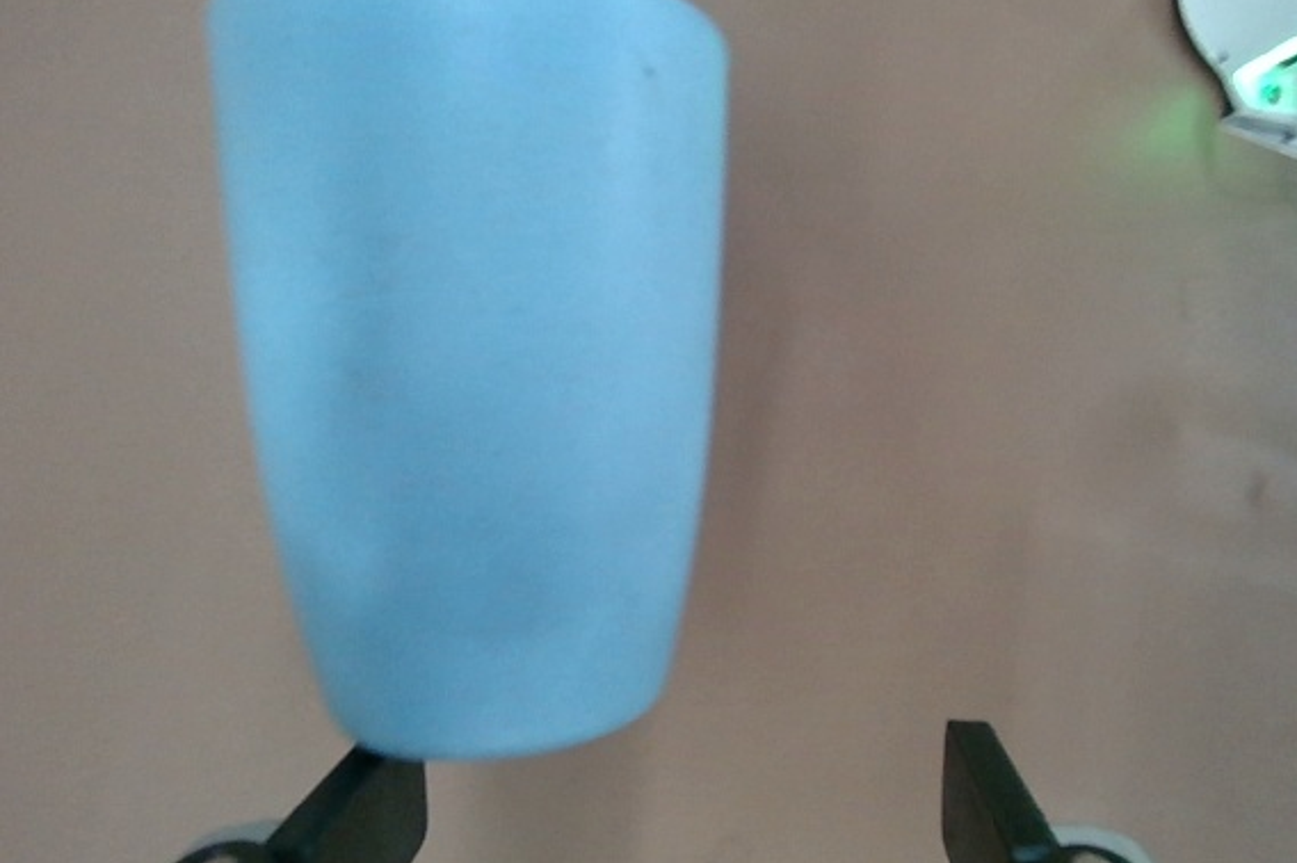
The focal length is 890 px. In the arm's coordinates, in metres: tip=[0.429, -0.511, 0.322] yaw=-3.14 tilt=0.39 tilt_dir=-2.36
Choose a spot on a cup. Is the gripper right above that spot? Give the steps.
Cup: at (473, 126)
Going straight down, the gripper lands at: (553, 664)
Error right in the image ≈ -0.040 m
Error up in the image ≈ 0.090 m
Image right, in the arm's axes = (cos(yaw), sin(yaw)) = (cos(-3.14), sin(-3.14)) = (-1.000, -0.002)
Image up, in the arm's axes = (-sin(yaw), cos(yaw)) = (0.002, -1.000)
Move = error right * image right + error up * image up = -0.040 * (-1.000, -0.002) + 0.090 * (0.002, -1.000) = (0.040, -0.090) m
Goal = tip + move = (0.429, -0.511) + (0.040, -0.090) = (0.469, -0.601) m
Length of the move = sqrt(0.040^2 + (-0.090)^2) = 0.098 m
Lined up (within 0.02 m)? 0.098 >= 0.02, so no
